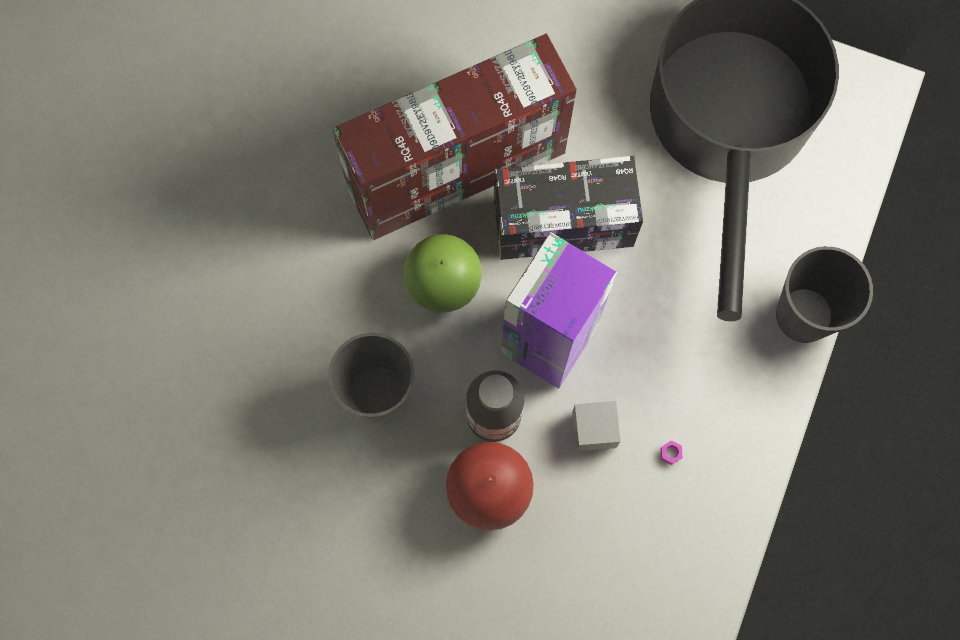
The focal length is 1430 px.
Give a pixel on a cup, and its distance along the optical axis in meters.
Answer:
(823, 294), 1.382 meters

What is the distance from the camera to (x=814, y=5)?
171.3cm

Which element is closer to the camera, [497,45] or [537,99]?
[537,99]

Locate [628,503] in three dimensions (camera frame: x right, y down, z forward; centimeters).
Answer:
(14.0, 17.2, 134.0)

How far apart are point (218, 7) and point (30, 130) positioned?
0.743 feet

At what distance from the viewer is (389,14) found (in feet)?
4.79

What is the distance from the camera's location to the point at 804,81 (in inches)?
56.73

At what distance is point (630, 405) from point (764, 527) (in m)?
0.17

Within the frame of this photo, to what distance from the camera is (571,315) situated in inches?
46.40

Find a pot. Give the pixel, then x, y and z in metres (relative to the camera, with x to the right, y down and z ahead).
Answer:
(743, 100), at (0.265, -0.221, 1.436)

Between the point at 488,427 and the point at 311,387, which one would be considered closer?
the point at 488,427

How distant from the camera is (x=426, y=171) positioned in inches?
50.67

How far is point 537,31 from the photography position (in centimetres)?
145.7

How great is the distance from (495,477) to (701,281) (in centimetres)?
29.6

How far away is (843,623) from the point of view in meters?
2.00

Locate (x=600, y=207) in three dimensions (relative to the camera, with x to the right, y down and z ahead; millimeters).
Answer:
(112, -105, 1325)

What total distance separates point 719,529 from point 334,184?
501mm

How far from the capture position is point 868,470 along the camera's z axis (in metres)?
2.05

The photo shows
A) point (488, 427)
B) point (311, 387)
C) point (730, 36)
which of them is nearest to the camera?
point (488, 427)
